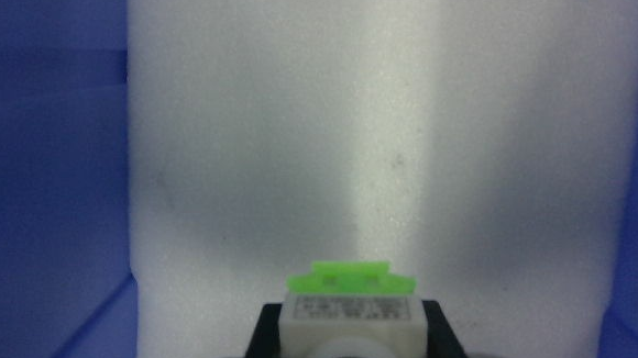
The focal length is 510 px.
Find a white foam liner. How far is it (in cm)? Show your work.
Location: (372, 99)
Edge pixels: (130, 143), (631, 143)
Apparent span = 631 - 130 = 501 px
Real span ~ 19.4 cm
Distance = focal length * real span / apparent span = 510 * 19.4 / 501 = 19.7 cm
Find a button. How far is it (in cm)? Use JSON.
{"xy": [349, 320], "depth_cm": 13.4}
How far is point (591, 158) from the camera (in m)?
0.193
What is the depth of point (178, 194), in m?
0.202
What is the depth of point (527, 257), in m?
0.202
